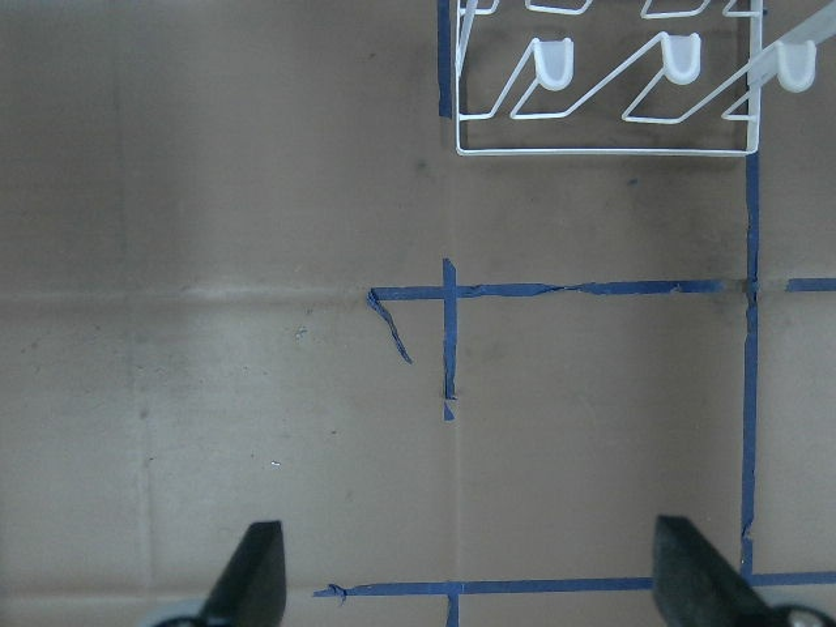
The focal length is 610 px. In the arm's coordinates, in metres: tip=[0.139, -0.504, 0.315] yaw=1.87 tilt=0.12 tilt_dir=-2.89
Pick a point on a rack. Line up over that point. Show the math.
Rack: at (601, 145)
Going straight down, the gripper lands at: (436, 388)
Gap right in the picture ≈ 0.132 m
Gap up in the picture ≈ 0.186 m
Picture right, in the arm's axes = (cos(yaw), sin(yaw)) = (cos(1.87), sin(1.87)) = (-0.295, 0.956)
Picture up, in the arm's axes = (-sin(yaw), cos(yaw)) = (-0.956, -0.295)
Move = gap right * picture right + gap up * picture up = 0.132 * (-0.295, 0.956) + 0.186 * (-0.956, -0.295) = (-0.217, 0.071) m
New position = tip + move = (0.139, -0.504) + (-0.217, 0.071) = (-0.078, -0.433) m
Distance to move = sqrt((-0.217)^2 + 0.071^2) = 0.228 m
Lined up before the move (within 0.02 m)? 0.228 >= 0.02, so no
